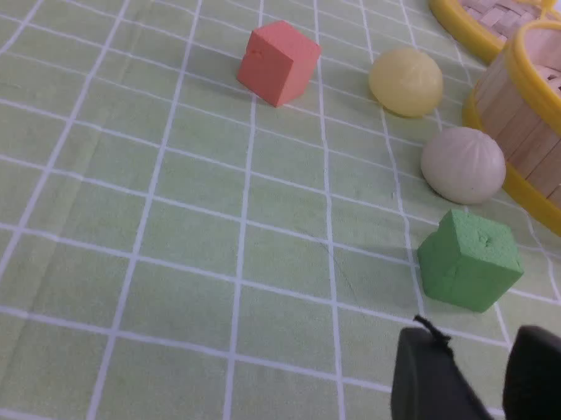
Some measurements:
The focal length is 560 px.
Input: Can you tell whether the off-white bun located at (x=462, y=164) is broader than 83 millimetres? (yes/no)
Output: No.
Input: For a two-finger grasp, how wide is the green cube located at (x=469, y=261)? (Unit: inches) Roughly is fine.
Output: 2 inches.
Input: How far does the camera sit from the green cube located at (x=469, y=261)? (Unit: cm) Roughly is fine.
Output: 27 centimetres.
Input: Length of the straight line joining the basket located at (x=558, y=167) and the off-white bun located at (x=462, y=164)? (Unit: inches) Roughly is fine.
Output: 3 inches.
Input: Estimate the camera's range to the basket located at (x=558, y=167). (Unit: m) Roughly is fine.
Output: 0.35 metres.
